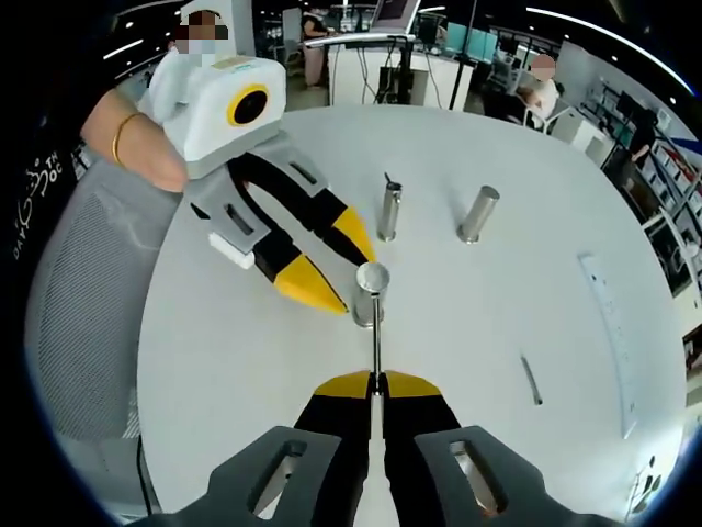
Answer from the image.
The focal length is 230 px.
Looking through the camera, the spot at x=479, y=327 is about 18.2 cm away.
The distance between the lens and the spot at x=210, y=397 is 14.1 cm.
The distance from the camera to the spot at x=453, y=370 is 16.4 cm.
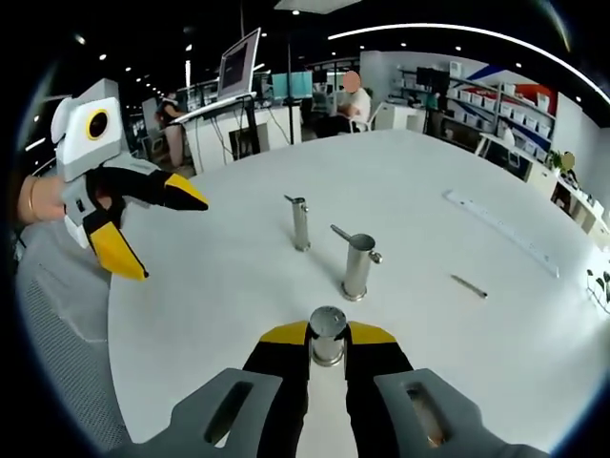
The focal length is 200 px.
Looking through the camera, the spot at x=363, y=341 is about 8.9 cm away.
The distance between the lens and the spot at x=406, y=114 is 290.3 cm.
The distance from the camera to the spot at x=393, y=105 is 268.5 cm.
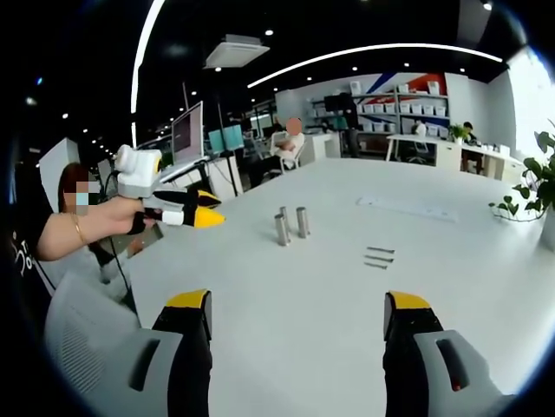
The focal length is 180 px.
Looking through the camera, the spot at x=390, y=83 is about 362.2 cm away.
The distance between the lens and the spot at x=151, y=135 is 392.4 cm.
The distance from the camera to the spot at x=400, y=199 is 47.5 cm.
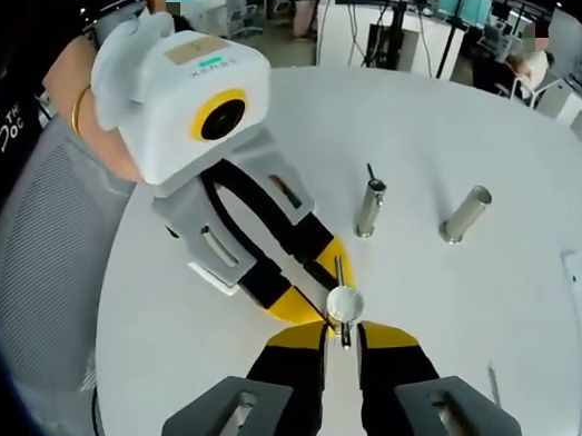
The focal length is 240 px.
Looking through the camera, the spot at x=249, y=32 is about 324.5 cm away.
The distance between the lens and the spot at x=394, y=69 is 63.8 cm.
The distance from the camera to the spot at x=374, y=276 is 18.1 cm.
